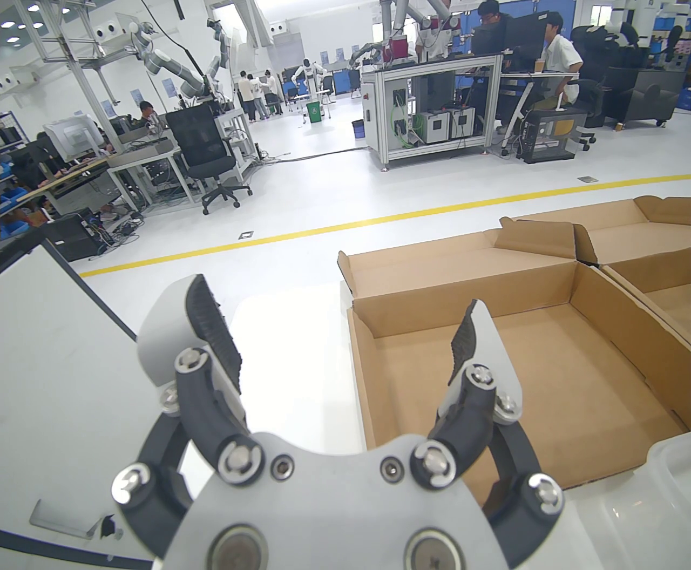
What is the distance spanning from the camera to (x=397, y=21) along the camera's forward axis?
2375 mm

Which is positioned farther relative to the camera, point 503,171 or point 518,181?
point 503,171

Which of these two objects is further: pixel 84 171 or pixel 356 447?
pixel 84 171

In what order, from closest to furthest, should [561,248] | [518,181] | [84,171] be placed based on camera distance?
[561,248], [518,181], [84,171]

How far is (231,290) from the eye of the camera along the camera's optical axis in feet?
5.844

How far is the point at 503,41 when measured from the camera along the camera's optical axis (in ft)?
7.838

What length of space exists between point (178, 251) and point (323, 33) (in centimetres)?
578.6

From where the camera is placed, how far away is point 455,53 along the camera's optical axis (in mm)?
2620

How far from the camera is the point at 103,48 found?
2.972 m

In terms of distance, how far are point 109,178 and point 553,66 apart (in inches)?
208.44

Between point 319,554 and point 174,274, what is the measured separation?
2.423m

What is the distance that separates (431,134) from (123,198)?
3.851 meters

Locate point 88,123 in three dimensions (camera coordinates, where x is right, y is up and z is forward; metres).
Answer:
(-3.125, 2.078, 2.970)

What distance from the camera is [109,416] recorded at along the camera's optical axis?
0.409 meters

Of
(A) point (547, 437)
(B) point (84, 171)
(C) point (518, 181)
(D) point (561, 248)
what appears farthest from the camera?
(B) point (84, 171)

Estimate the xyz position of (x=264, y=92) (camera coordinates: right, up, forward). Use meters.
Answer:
(-1.654, 4.501, 5.749)

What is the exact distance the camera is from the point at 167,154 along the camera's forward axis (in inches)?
110.71

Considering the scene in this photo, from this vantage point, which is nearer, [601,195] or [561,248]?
[561,248]

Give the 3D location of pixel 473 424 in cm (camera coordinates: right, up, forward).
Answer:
(3.7, -3.7, 6.9)

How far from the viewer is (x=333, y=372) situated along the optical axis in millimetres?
349

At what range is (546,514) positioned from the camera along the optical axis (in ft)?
0.180

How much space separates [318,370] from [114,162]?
4.120 metres

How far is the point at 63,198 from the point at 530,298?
424.1cm
